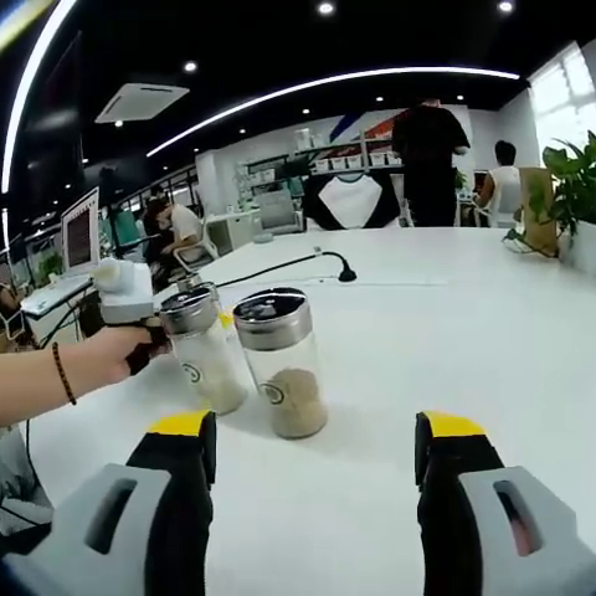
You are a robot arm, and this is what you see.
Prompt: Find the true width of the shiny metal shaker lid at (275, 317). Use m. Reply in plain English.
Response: That'd be about 0.049 m.

